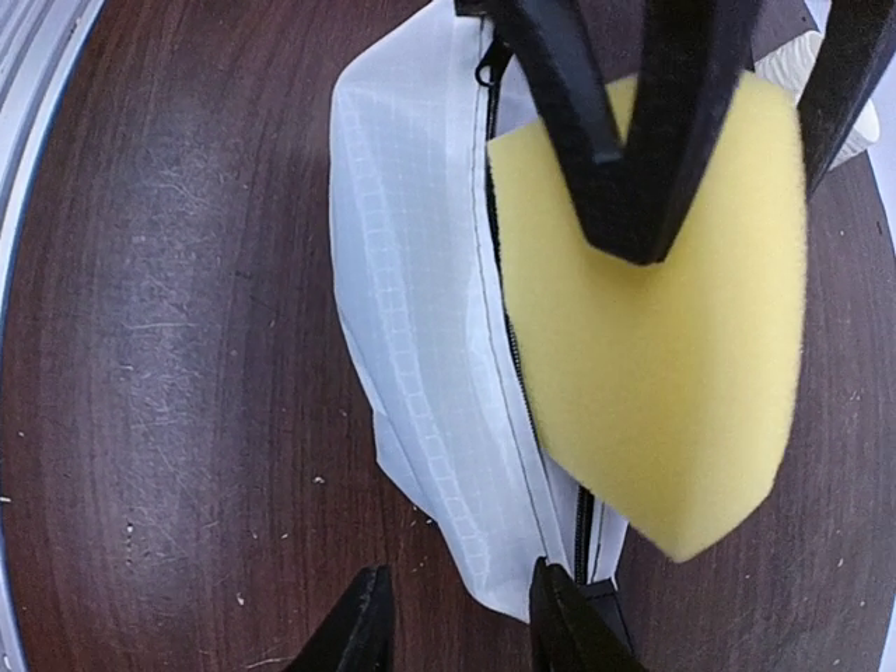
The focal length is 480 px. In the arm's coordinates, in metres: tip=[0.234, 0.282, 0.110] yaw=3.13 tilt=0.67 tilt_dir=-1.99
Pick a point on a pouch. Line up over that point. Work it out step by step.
Pouch: at (413, 308)
Where the gripper would land: (390, 510)
Error right in the image ≈ -0.006 m, ignoring height (the point only appears right of the landing spot because of the viewpoint)
Error up in the image ≈ 0.066 m
Image right, in the arm's axes = (cos(yaw), sin(yaw)) = (cos(3.13), sin(3.13)) = (-1.000, 0.012)
Image up, in the arm's axes = (-sin(yaw), cos(yaw)) = (-0.012, -1.000)
Move = error right × image right + error up × image up = -0.006 × (-1.000, 0.012) + 0.066 × (-0.012, -1.000) = (0.005, -0.066) m
Target = tip + move = (0.234, 0.282) + (0.005, -0.066) = (0.239, 0.216) m
Distance to move = √(0.005² + (-0.066)²) = 0.066 m
Lined up to begin with (within 0.02 m)? 0.066 ≥ 0.02, so no
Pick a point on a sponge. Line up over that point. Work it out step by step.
Sponge: at (658, 322)
Where the gripper would land: (390, 510)
Error right in the image ≈ 0.025 m
Error up in the image ≈ 0.052 m
Image right, in the arm's axes = (cos(yaw), sin(yaw)) = (cos(3.13), sin(3.13)) = (-1.000, 0.012)
Image up, in the arm's axes = (-sin(yaw), cos(yaw)) = (-0.012, -1.000)
Move = error right × image right + error up × image up = 0.025 × (-1.000, 0.012) + 0.052 × (-0.012, -1.000) = (-0.026, -0.052) m
Target = tip + move = (0.234, 0.282) + (-0.026, -0.052) = (0.208, 0.230) m
Distance to move = √((-0.026)² + (-0.052)²) = 0.058 m
Lined up to begin with (within 0.02 m)? 0.058 ≥ 0.02, so no
